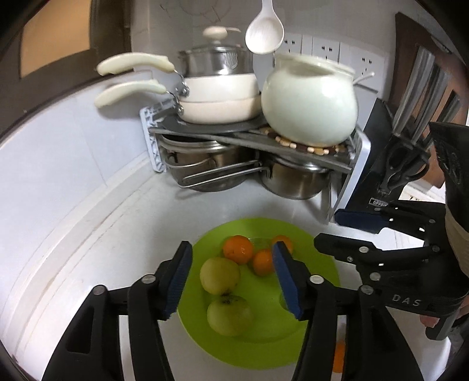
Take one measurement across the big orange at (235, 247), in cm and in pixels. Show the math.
Physical size ≈ 4.2 cm
Edges: (224, 241), (252, 256)
Size in pixels = √((252 - 224)² + (256 - 241)²) = 32 px
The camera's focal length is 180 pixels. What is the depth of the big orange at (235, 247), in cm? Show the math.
Distance from the camera = focal length × physical size / size in pixels = 180 × 4.2 / 32 = 23.6 cm
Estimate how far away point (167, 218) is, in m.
0.31
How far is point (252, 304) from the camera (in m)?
0.20
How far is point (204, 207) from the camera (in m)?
0.33
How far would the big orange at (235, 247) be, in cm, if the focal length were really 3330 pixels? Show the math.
Distance from the camera = focal length × physical size / size in pixels = 3330 × 4.2 / 32 = 437.1 cm
